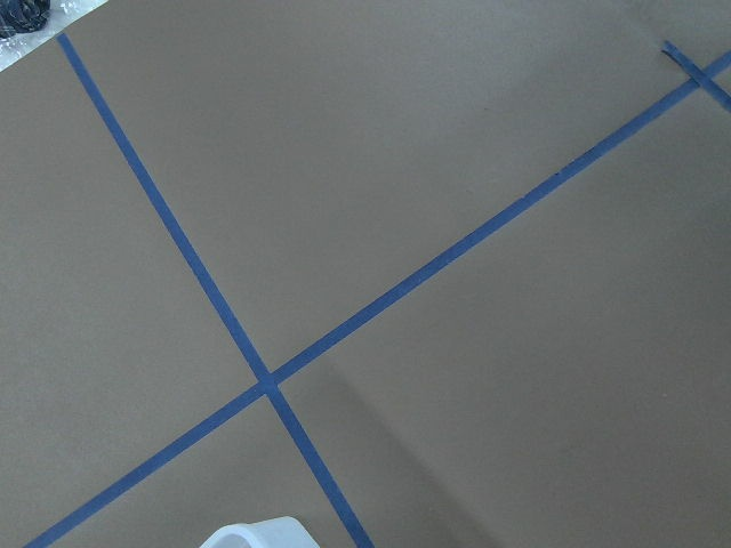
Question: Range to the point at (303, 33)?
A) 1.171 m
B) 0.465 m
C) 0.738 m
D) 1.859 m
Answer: B)

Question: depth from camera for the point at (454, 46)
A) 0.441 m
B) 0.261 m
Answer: A)

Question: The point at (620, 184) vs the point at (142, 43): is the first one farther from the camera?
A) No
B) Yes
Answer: A)

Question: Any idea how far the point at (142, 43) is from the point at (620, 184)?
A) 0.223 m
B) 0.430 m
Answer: B)

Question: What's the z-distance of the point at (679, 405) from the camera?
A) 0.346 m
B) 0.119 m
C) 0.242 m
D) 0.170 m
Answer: A)

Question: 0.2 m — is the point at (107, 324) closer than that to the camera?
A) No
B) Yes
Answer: A)

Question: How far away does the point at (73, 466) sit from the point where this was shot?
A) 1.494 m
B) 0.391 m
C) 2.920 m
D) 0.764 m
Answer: B)

